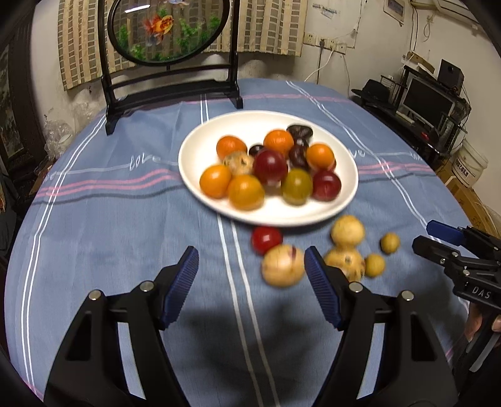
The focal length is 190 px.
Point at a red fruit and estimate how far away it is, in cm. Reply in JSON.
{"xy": [266, 239], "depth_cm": 17.8}
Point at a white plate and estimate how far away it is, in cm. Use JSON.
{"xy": [194, 147], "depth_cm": 27.5}
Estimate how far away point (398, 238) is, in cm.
18.4
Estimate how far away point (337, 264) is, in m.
0.16
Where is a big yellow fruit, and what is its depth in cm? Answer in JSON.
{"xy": [283, 265], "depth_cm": 15.2}
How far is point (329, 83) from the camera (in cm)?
109.8
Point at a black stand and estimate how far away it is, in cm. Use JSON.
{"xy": [169, 91], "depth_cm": 41.8}
